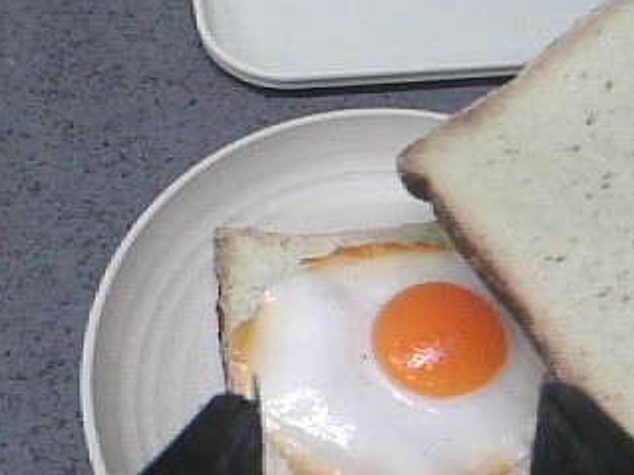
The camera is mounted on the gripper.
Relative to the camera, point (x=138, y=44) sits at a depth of 39.4 centimeters.
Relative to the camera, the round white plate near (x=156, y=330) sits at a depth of 31.3 centimeters.
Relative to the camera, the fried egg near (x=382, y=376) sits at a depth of 29.2 centimeters.
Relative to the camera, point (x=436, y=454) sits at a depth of 28.2 centimeters.
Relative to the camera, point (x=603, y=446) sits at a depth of 9.7 centimeters.
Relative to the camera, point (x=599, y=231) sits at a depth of 23.9 centimeters.
